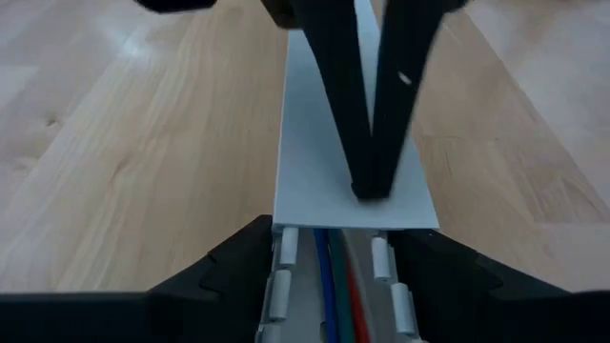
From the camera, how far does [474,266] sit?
2.67 inches

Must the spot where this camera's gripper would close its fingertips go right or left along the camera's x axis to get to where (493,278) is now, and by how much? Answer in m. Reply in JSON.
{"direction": "right", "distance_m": 0.028}

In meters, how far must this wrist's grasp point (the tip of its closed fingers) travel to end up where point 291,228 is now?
0.02

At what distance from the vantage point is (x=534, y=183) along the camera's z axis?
0.546 feet

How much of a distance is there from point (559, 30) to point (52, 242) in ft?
1.35

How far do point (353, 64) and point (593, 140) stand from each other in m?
0.20

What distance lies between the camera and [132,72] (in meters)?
0.21

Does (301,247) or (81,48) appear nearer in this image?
(301,247)

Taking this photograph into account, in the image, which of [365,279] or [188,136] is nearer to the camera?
[365,279]

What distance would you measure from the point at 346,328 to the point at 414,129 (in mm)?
125

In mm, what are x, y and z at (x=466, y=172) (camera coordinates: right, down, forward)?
(88, -1, 169)

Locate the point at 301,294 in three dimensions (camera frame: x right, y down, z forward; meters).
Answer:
(-0.002, 0.049, 0.124)

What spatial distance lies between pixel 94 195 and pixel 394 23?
0.500 ft

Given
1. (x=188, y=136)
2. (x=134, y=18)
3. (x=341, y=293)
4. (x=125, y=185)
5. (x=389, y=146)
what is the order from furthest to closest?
(x=134, y=18) > (x=188, y=136) > (x=125, y=185) > (x=341, y=293) > (x=389, y=146)

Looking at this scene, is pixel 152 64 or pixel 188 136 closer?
pixel 188 136

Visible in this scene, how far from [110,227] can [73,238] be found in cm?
1.5

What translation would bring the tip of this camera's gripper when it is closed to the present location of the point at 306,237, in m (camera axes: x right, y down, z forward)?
(-0.010, 0.009, 0.030)

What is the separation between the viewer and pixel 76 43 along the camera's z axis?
0.23 metres

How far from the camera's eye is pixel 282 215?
9.3 centimetres

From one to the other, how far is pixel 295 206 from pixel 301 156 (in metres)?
0.02

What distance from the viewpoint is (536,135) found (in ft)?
0.63

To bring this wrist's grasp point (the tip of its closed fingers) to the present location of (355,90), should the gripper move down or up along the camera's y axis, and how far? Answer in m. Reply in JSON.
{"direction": "up", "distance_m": 0.042}

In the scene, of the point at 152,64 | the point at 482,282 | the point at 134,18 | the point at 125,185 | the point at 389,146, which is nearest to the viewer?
the point at 482,282

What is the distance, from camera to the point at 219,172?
16.2 cm

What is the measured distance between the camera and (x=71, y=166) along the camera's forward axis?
16.0 cm

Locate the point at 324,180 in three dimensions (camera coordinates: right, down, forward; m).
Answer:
(0.006, 0.002, 0.101)

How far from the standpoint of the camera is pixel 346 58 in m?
0.08
